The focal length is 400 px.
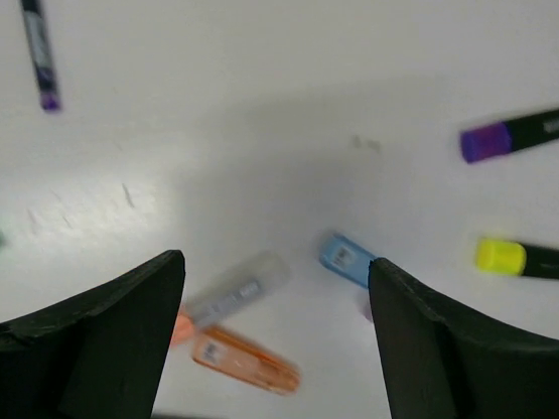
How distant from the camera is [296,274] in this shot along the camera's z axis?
0.975 feet

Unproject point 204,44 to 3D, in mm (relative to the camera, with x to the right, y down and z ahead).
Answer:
(-51, -112, 273)

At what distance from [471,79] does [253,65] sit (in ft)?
0.56

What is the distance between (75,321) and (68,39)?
243 mm

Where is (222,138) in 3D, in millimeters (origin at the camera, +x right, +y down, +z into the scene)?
(-40, -50, 281)

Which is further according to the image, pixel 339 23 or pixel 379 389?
pixel 379 389

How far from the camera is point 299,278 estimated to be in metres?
0.30

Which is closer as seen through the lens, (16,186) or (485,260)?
(16,186)

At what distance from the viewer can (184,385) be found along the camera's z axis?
29.3cm

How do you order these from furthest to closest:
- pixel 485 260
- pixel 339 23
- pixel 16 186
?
1. pixel 485 260
2. pixel 339 23
3. pixel 16 186

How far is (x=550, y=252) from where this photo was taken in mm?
316

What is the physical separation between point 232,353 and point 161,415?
0.245ft

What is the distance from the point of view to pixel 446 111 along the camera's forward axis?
0.993ft

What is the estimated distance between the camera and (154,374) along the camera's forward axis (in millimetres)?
122

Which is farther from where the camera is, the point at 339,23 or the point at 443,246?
the point at 443,246

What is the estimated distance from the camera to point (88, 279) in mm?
276

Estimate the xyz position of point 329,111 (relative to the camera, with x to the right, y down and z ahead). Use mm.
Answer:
(37, -72, 290)

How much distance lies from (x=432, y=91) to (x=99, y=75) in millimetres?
239

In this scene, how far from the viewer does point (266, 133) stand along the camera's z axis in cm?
28.5

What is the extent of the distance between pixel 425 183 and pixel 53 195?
268 mm

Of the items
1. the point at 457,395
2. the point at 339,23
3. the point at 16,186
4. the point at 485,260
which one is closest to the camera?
the point at 457,395

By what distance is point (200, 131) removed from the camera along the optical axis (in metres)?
0.28

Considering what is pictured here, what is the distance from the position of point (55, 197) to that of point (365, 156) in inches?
8.62
